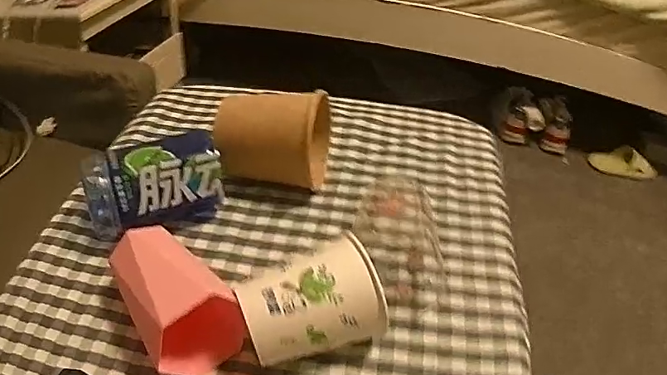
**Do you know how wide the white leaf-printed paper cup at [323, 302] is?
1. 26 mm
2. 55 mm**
2. 55 mm

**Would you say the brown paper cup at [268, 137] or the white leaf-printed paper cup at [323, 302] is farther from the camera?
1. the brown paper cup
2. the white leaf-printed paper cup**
1. the brown paper cup

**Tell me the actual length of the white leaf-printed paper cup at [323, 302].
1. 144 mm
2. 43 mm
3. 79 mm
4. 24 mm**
3. 79 mm

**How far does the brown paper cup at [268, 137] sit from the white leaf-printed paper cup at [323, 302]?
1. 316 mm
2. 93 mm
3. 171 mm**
3. 171 mm

